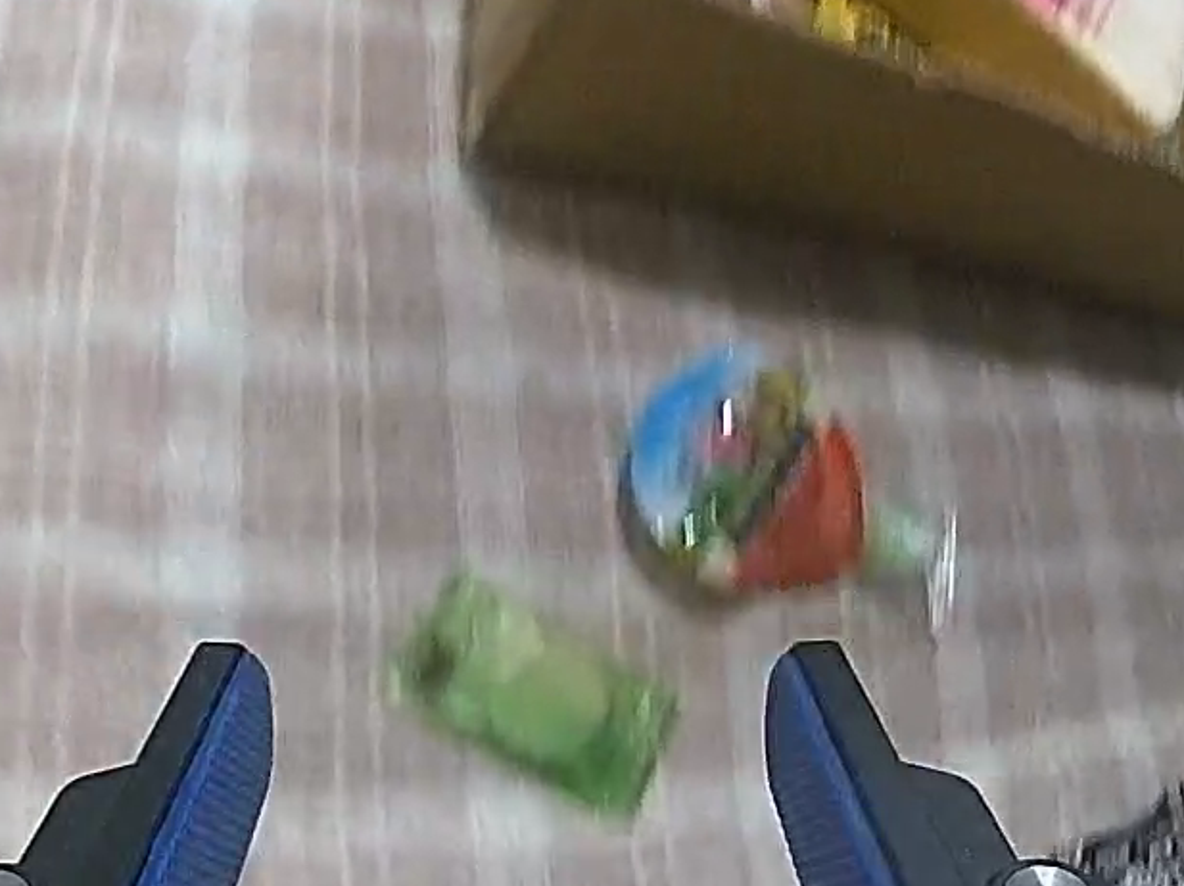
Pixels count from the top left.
Prompt: Which side of the round red-and-blue packet @ x=747, y=482 would I tap, left or right as seen in the image, to move it closer to the green packet @ x=536, y=699?
Response: right

Prompt: Suppose an object were set at the exact midpoint of the round red-and-blue packet @ x=747, y=482 and the green packet @ x=536, y=699. Would it show up right of the round red-and-blue packet @ x=747, y=482 in the image?
Response: no

